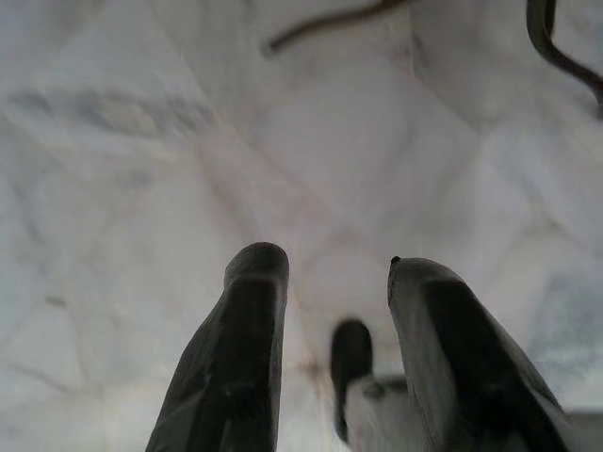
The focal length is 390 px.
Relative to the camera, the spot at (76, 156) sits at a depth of 75.3 centimetres.
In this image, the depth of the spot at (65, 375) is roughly 66.5 centimetres.
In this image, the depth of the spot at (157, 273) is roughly 67.9 centimetres.
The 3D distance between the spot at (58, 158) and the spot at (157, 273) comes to 33.1 centimetres.
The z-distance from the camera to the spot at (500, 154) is 71.6 centimetres.
